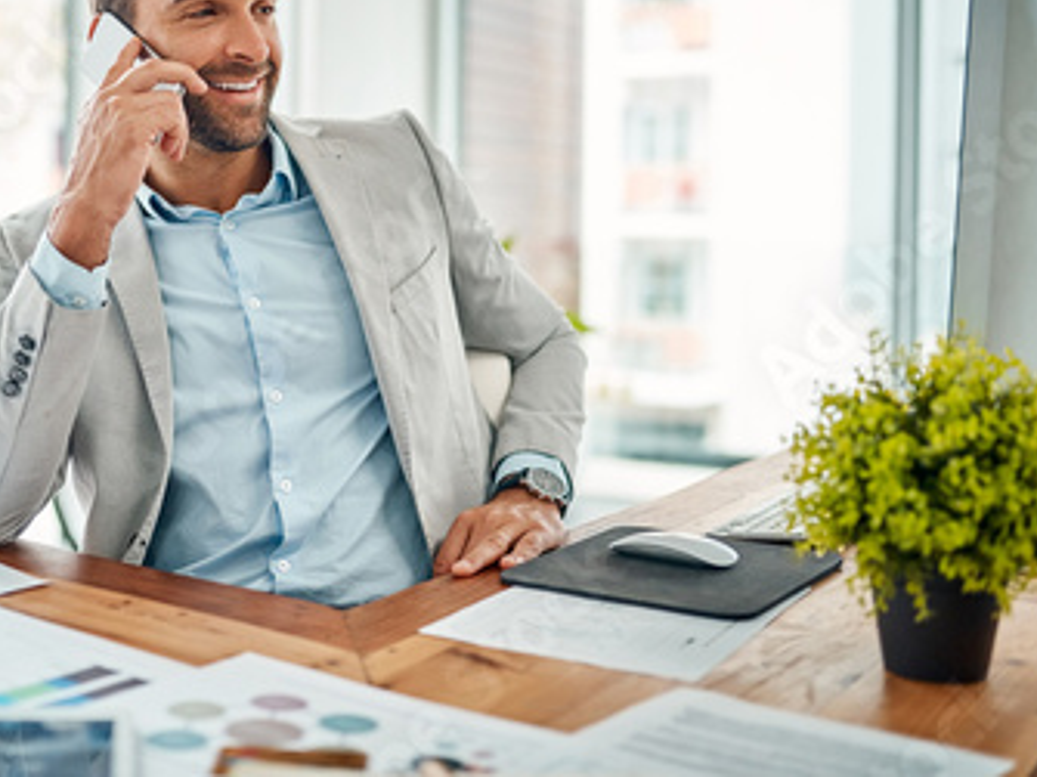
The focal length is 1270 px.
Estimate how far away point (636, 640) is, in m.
1.10
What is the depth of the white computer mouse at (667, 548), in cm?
129.3
